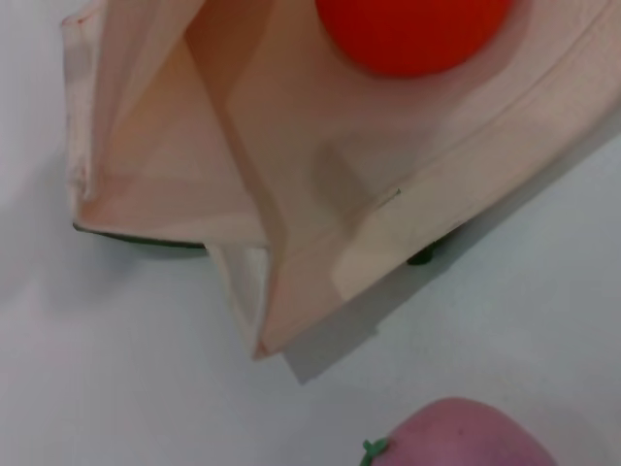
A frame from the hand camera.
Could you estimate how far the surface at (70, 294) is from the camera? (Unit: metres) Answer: Seen from the camera, the surface at (70, 294) lies at a depth of 0.31 m.
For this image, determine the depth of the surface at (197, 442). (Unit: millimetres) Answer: Seen from the camera, the surface at (197, 442) lies at a depth of 254 mm.
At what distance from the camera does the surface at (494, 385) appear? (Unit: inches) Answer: In camera coordinates, the surface at (494, 385) has a depth of 8 in.
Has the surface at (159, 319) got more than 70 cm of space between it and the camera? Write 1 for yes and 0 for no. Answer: 0
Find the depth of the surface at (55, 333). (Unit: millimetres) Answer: From where the picture was taken, the surface at (55, 333) is about 308 mm away.
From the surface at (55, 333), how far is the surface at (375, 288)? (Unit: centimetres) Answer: The segment joining the surface at (55, 333) and the surface at (375, 288) has a length of 17 cm.
